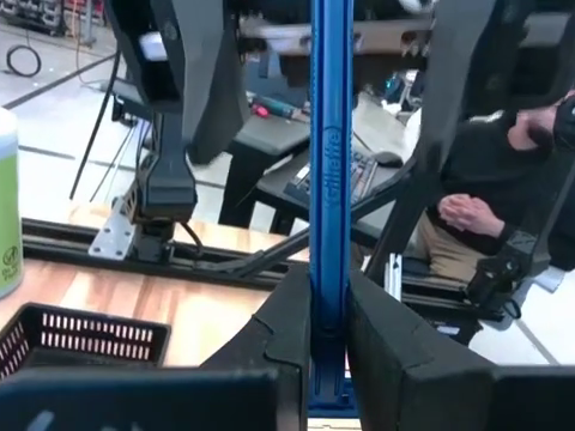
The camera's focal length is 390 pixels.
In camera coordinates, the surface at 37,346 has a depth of 0.417 metres.
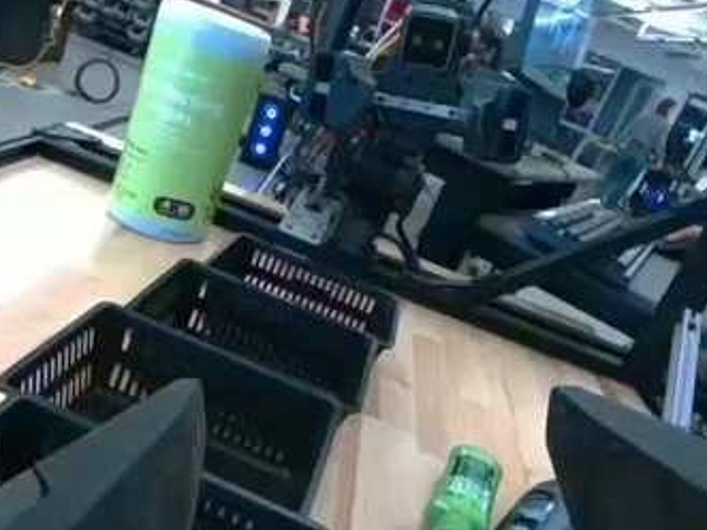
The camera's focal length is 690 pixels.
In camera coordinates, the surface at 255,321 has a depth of 0.509 metres.
